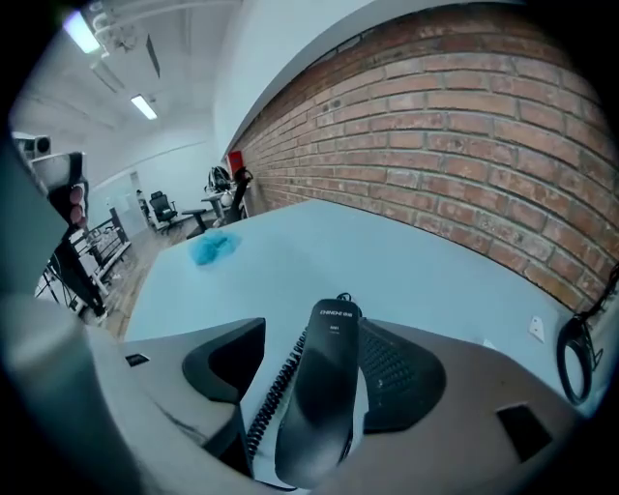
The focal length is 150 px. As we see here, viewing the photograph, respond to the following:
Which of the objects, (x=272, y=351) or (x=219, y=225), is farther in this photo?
(x=219, y=225)

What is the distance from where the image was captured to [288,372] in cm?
13.9

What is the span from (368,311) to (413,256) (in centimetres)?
19.5

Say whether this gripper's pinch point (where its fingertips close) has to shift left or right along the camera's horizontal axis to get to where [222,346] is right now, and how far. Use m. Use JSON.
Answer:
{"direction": "left", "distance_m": 0.030}

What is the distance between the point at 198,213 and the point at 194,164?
3.623 m

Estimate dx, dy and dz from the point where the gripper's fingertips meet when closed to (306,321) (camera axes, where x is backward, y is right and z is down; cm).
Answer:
(-9.7, 0.4, 5.9)

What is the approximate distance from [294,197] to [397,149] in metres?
0.759

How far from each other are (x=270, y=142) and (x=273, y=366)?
1358mm

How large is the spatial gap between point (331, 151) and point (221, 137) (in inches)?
110.88

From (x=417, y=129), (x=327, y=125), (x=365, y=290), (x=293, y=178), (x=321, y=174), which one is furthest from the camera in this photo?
(x=293, y=178)

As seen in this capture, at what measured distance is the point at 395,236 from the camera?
0.384m

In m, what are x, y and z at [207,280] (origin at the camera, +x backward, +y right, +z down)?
(-0.293, -0.232, 0.080)

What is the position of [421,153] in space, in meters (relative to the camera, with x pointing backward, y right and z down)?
(-0.315, 0.322, -0.266)

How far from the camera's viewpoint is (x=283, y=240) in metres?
0.422

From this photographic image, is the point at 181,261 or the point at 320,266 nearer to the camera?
the point at 320,266

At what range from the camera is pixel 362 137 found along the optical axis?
44.6cm

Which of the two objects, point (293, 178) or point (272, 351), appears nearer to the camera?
point (272, 351)

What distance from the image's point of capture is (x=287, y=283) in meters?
0.273

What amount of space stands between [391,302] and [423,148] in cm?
42.3

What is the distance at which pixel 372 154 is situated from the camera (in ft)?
1.455

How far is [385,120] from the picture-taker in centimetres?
35.0

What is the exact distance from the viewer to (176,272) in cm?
32.9

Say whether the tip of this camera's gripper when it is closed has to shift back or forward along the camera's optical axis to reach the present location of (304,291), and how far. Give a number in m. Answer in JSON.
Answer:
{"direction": "forward", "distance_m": 0.147}

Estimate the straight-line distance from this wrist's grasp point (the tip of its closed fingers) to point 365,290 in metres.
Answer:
0.172

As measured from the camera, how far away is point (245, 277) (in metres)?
0.296

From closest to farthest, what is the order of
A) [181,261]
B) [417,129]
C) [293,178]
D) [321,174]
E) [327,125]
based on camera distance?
[417,129] < [181,261] < [327,125] < [321,174] < [293,178]

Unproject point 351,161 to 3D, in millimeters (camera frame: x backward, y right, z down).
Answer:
(-530, 174, -339)
